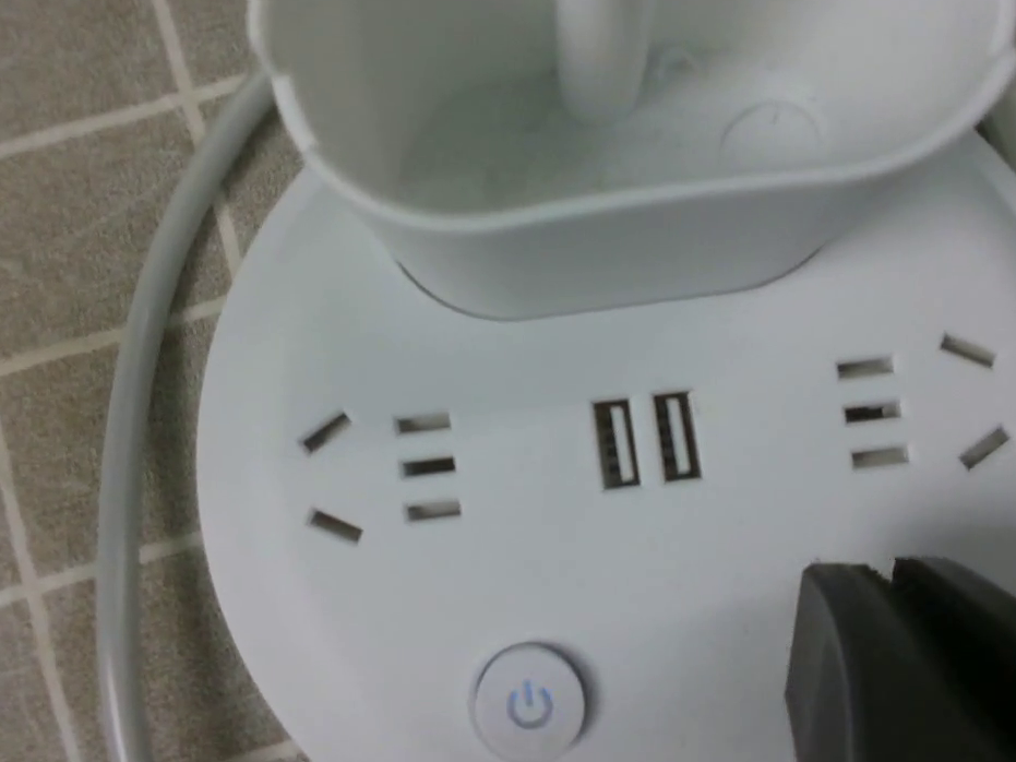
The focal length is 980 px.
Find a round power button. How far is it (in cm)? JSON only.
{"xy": [528, 697], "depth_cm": 13.5}
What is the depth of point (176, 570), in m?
0.172
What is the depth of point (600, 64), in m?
0.132
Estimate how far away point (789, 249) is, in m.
0.123
